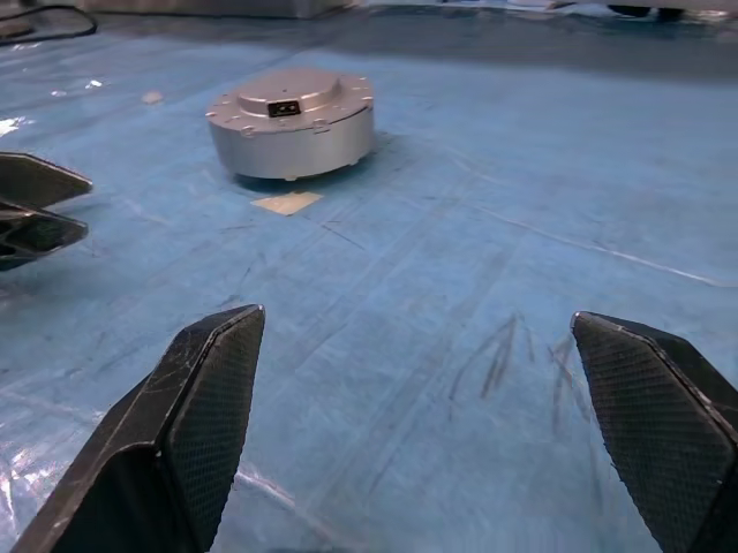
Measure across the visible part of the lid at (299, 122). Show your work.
Actual size ≈ 8.5 cm
Opposite edges: (213, 141), (372, 106)
Size in pixels = √((372 - 213)² + (141 - 106)²) = 163 px
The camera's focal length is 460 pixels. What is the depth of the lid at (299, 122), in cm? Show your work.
Distance = focal length × actual size / size in pixels = 460 × 8.5 / 163 = 24.0 cm
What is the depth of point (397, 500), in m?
0.110
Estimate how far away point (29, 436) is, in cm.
13.4
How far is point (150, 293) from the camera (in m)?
0.182
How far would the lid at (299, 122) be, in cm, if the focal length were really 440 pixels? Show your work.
Distance = focal length × actual size / size in pixels = 440 × 8.5 / 163 = 22.9 cm
